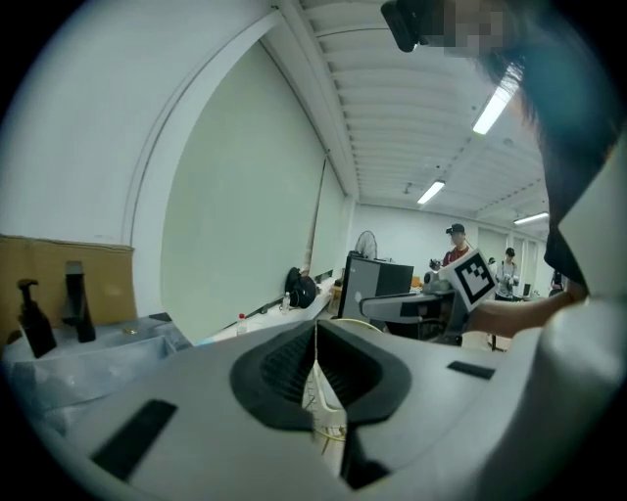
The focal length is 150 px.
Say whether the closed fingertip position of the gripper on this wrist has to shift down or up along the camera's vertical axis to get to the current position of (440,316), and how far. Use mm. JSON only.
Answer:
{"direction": "down", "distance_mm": 40}

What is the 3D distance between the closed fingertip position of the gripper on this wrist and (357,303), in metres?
1.06

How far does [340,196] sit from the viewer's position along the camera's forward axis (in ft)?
10.15

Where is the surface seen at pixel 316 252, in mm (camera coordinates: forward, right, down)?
(2277, 36, 68)

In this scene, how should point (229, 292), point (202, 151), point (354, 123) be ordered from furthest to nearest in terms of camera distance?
point (354, 123) > point (229, 292) > point (202, 151)

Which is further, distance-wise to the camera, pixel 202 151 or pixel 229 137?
pixel 229 137

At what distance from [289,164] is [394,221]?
3555mm

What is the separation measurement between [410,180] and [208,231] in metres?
3.58

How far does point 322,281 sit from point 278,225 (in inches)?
75.56

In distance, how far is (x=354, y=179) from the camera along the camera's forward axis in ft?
9.84

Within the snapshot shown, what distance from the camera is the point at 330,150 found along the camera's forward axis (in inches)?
77.44

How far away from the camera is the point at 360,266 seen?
1.09m

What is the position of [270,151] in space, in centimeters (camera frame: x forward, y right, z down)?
(97.1, -33.1, -74.0)

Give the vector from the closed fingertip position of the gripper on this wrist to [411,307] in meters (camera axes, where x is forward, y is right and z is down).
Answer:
(0.056, 0.121, 0.025)

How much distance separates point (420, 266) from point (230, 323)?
4.36 m

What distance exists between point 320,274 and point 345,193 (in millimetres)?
2094

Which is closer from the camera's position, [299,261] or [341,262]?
[299,261]

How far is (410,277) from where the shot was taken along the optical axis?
0.99 meters

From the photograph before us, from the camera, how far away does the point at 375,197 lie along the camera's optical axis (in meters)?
3.92

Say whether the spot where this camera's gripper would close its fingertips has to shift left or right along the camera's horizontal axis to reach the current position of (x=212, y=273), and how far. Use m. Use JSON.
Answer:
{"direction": "left", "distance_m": 0.565}

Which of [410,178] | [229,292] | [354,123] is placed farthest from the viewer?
[410,178]

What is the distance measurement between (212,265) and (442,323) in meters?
0.91

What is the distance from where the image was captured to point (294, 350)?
0.263 ft

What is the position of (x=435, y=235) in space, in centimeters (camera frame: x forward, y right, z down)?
(345.7, 340.1, -37.5)

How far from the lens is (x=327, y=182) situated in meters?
2.27

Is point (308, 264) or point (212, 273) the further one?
point (308, 264)

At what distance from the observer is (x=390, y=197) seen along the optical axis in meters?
3.74
